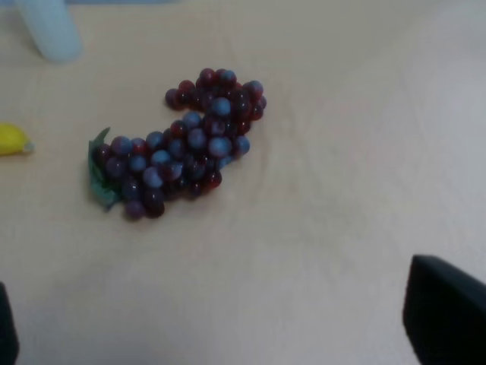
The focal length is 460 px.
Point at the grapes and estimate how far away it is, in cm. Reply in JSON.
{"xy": [178, 156], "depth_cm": 41.3}
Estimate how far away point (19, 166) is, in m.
0.475
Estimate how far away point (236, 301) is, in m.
0.379
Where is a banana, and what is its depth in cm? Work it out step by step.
Position in the image: (11, 141)
Endpoints: (16, 126), (16, 154)
Apparent size = 154 - 126 = 28 px
Actual size ≈ 2.8 cm
Depth = focal length × actual size / apparent size = 460 × 2.8 / 28 = 46.0 cm
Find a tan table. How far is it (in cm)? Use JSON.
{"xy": [349, 174], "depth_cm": 44.5}
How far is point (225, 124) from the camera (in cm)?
43.2
